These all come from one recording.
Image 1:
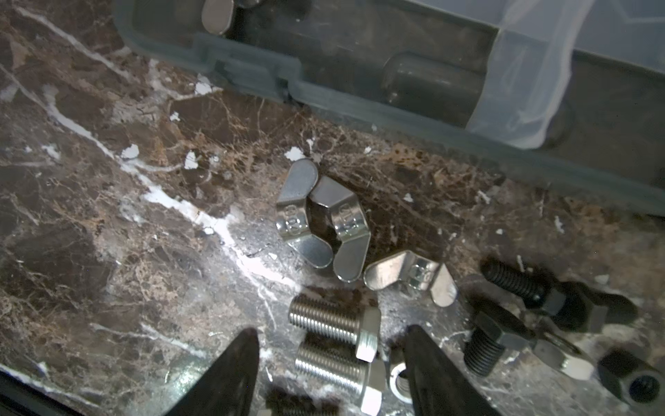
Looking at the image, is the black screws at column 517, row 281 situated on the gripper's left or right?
right
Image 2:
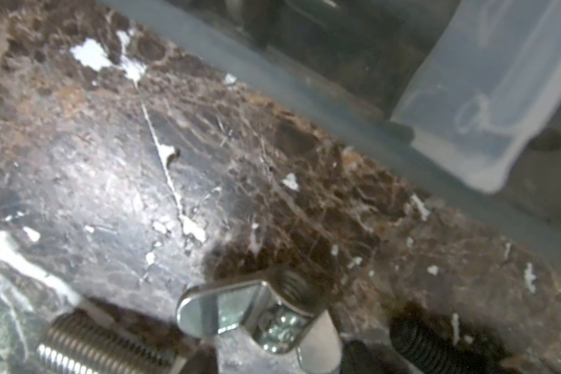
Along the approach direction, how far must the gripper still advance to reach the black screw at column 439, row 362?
~6 millimetres
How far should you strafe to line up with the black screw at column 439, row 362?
47 millimetres to the right
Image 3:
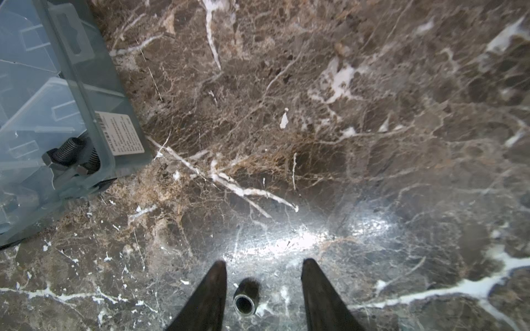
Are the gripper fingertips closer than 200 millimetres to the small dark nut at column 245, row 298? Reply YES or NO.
YES
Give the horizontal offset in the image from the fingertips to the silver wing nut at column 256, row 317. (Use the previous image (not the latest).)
7 millimetres to the left
